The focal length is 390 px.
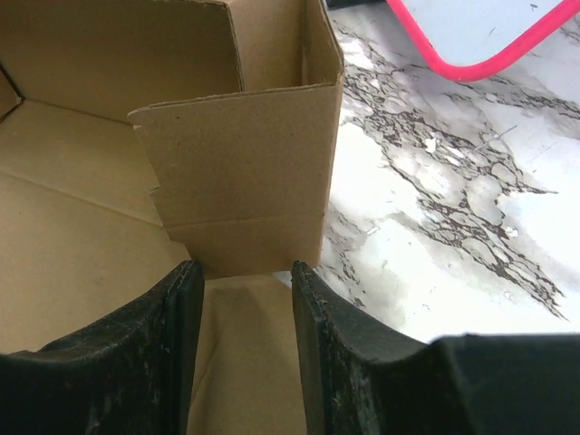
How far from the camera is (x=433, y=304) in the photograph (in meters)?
0.16

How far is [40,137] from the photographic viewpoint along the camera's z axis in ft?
0.69

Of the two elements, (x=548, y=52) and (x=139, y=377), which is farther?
(x=548, y=52)

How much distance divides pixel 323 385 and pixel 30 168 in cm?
20.4

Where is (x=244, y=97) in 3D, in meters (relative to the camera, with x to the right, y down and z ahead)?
(-0.011, -0.027, 0.089)

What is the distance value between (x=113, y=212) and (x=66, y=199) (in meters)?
0.03

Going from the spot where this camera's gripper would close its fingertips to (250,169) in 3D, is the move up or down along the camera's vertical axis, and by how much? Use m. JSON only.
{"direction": "up", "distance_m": 0.033}

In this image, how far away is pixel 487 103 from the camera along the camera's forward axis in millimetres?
213

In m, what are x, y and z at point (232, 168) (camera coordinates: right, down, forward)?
(-0.016, -0.013, 0.106)

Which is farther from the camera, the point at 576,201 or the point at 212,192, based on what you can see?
the point at 576,201

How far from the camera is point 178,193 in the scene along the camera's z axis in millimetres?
113

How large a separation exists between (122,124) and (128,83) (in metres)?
0.04

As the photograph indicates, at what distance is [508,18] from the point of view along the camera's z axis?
0.537 feet

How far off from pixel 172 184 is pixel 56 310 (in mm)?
101

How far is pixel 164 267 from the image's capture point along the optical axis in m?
0.17

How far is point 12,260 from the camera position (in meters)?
0.17

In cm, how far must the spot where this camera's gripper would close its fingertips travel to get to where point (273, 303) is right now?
2.5

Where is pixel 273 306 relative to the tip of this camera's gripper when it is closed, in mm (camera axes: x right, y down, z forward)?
(10, 17, 16)

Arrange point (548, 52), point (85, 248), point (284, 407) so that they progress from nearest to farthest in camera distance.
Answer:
point (284, 407) → point (85, 248) → point (548, 52)

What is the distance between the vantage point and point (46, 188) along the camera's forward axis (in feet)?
0.64

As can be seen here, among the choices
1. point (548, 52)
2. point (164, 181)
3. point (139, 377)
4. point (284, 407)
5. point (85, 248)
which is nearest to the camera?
point (139, 377)

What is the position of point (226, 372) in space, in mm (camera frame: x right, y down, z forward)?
(-25, 60, 152)

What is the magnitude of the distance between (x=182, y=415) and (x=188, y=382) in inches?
0.44

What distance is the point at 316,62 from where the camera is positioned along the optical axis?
0.12 metres

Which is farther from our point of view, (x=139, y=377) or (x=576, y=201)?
(x=576, y=201)

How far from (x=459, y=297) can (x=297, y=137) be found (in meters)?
0.11

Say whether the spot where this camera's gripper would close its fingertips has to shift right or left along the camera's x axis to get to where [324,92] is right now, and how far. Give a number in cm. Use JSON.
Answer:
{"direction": "right", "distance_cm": 2.5}
